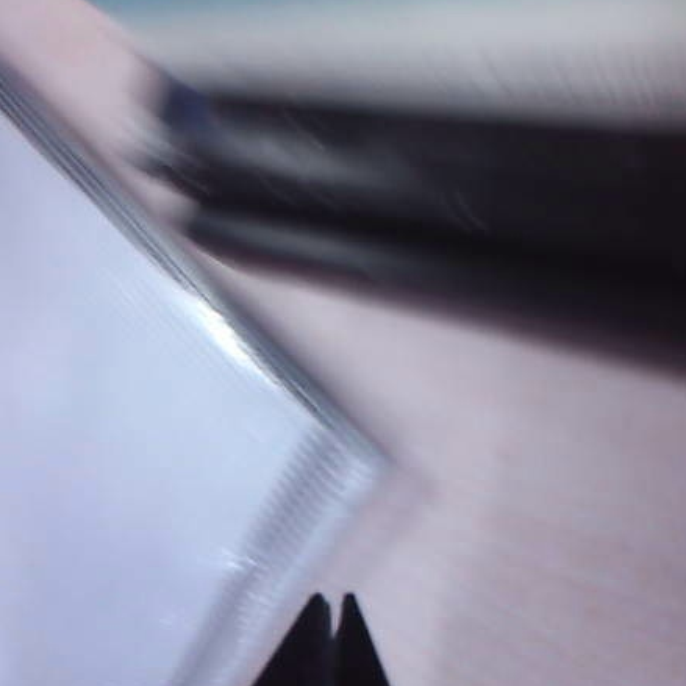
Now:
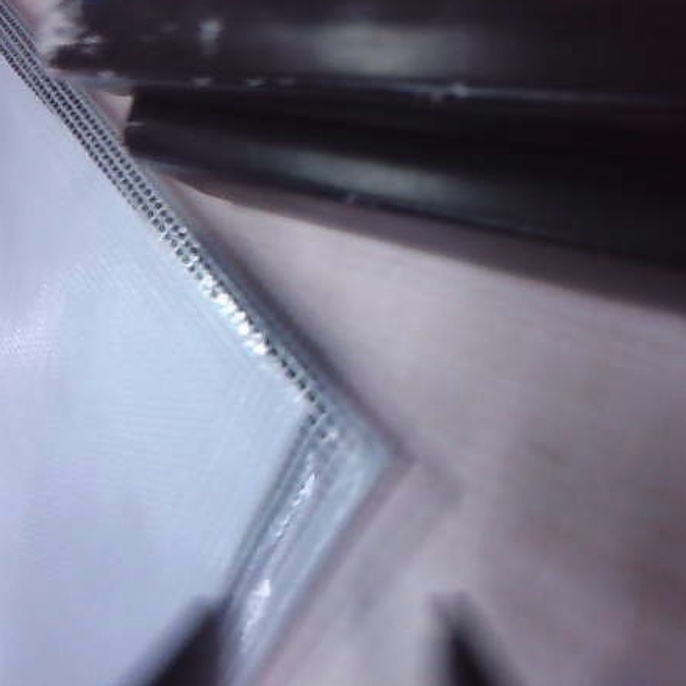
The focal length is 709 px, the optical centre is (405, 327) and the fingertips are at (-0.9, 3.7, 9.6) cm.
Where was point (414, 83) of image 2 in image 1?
[445, 213]
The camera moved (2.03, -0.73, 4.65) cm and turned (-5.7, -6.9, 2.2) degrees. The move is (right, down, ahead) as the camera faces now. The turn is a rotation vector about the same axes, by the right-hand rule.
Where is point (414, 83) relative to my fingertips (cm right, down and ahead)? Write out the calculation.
In image 1: (445, 213)
Lens distortion: small
Corrected for the turn = (445, 213) rotated by (5.7, 6.9, -2.2) degrees = (528, 134)
Disparity in x = 528 - 414 = 114 px
Pixels from centre = 528 - 405 = 123 px
Depth = (focal length * move right - pixels from centre * move ahead) / disparity = (709 * 2.03 - 123 * 4.65) / 114 = (1439.27 - 571.95) / 114 = 867.32 / 114 = 7.6 cm
Right of the camera = (x - centre x) * depth / focal length = (414 - 405) * 7.6 / 709 = 0.1 cm
Down from the camera = (y - centre y) * depth / focal length = (83 - 327) * 7.6 / 709 = -2.6 cm
From the fingertips = (right, down, depth) - fingertips = (0.1, -2.6, 7.6) - (-0.9, 3.7, 9.6) = (1.0, -6.3, -2.0) cm
Between the fingers? no
